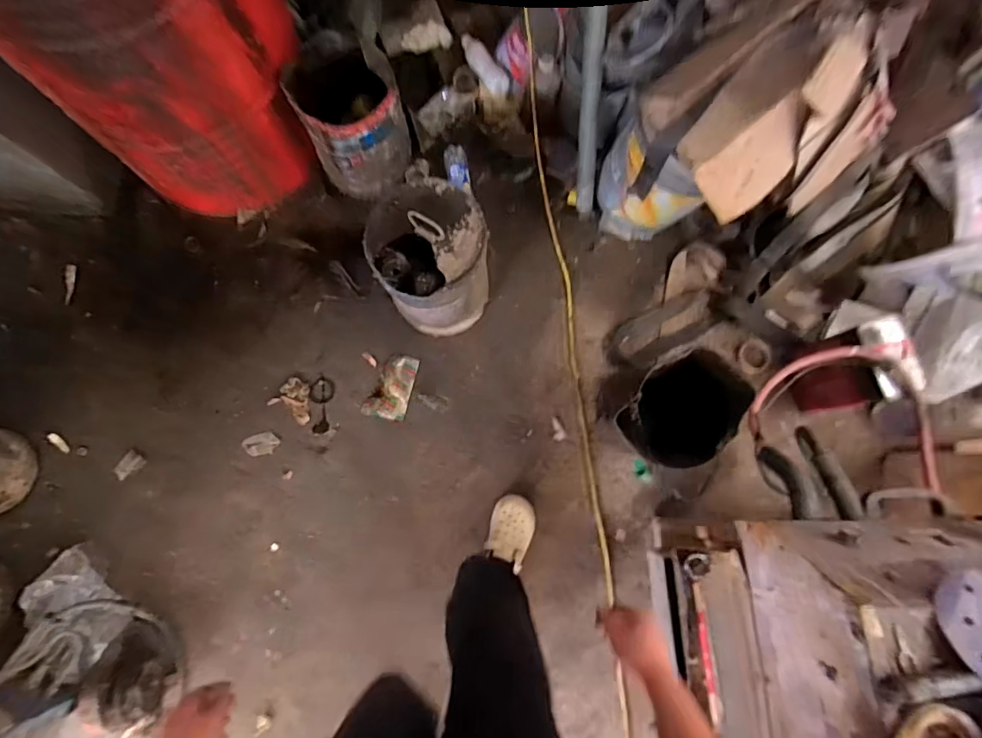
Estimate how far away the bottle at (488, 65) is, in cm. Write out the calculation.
Endpoints: (461, 35), (508, 93)
Physical span ≈ 20.6 cm
Span in pixels = sqrt((508 - 461)^2 + (93 - 35)^2) = 75 px
Focal length ≈ 500 px
Depth = focal length * physical span / span in pixels = 500 * 20.6 / 75 = 137.3 cm
